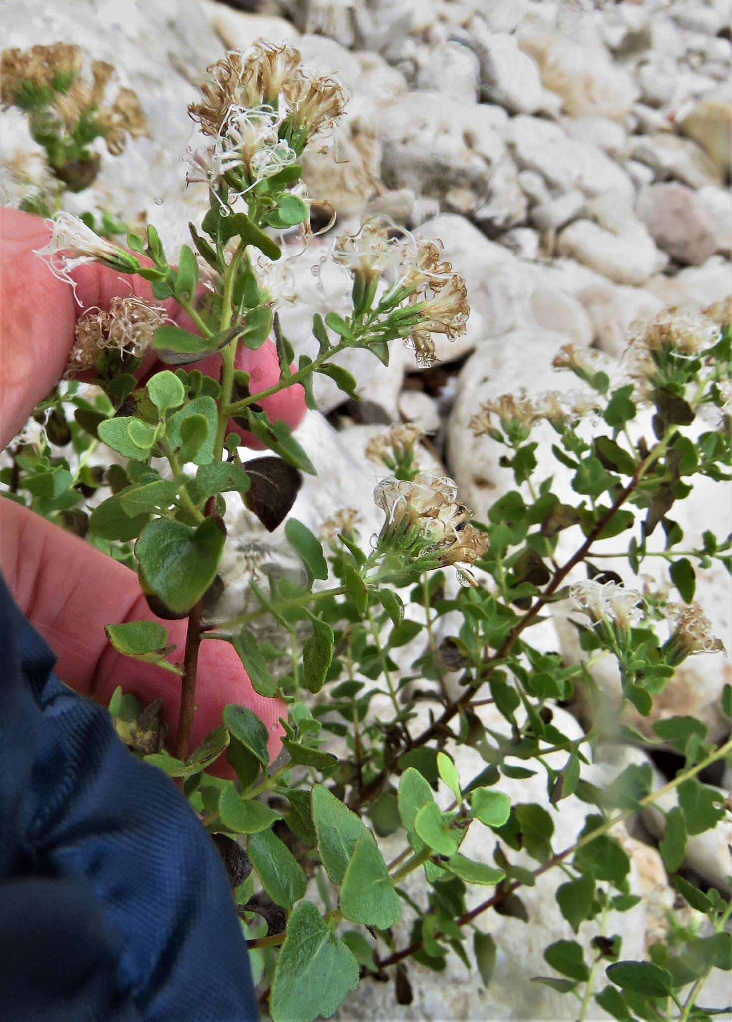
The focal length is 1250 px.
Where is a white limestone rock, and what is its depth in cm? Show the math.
Pixel: (565, 159)
Opposite edges: (504, 128), (634, 195)
Size in the image = √((634 - 504)² + (195 - 128)²) = 146 px
Real size ≈ 8.1 cm
Distance from the camera = focal length · real size / size in the image = 1250 · 8.1 / 146 = 69.3 cm
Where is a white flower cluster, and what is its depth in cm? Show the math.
Pixel: (431, 521)
Opposite edges: (382, 479), (476, 559)
Size in the image = √((476 - 382)² + (559 - 479)²) = 123 px
Real size ≈ 1.6 cm
Distance from the camera = focal length · real size / size in the image = 1250 · 1.6 / 123 = 16.3 cm
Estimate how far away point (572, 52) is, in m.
0.750
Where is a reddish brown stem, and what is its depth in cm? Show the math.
Pixel: (189, 683)
Opposite edges: (181, 758), (197, 603)
Size in the image = √((197 - 181)² + (758 - 603)²) = 156 px
Real size ≈ 2.1 cm
Distance from the camera = focal length · real size / size in the image = 1250 · 2.1 / 156 = 16.8 cm
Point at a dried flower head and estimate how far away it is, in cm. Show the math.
Pixel: (81, 248)
Opposite edges: (50, 240), (139, 265)
Size in the image = √((139 - 50)² + (265 - 240)²) = 92 px
Real size ≈ 1.2 cm
Distance from the camera = focal length · real size / size in the image = 1250 · 1.2 / 92 = 16.3 cm
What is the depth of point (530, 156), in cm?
66.3
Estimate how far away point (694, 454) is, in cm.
21.3
